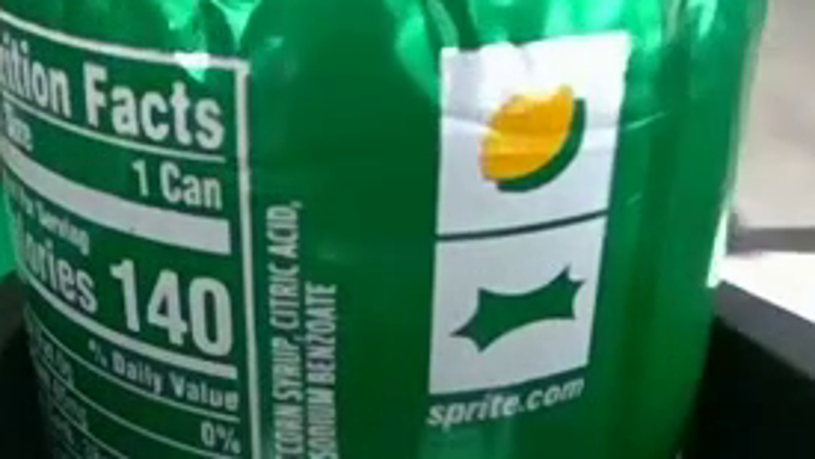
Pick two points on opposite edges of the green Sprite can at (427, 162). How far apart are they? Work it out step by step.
True span ≈ 5.5 cm
Opposite edges: (1, 162), (736, 162)
Span in pixels = 736 - 1 = 735 px
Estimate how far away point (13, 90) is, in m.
0.069
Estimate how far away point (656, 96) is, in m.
0.062
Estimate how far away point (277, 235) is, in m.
0.062
